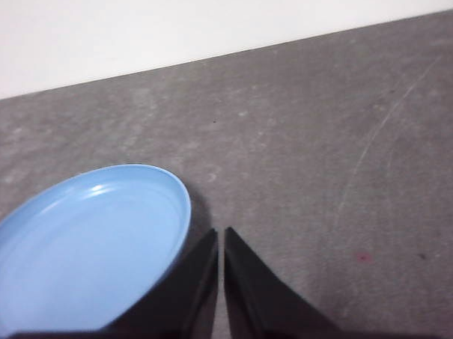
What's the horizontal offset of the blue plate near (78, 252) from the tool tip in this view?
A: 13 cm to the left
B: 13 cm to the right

A

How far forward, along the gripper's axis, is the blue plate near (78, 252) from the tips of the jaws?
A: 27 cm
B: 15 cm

B

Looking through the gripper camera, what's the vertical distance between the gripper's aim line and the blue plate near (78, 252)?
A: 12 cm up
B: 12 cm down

B

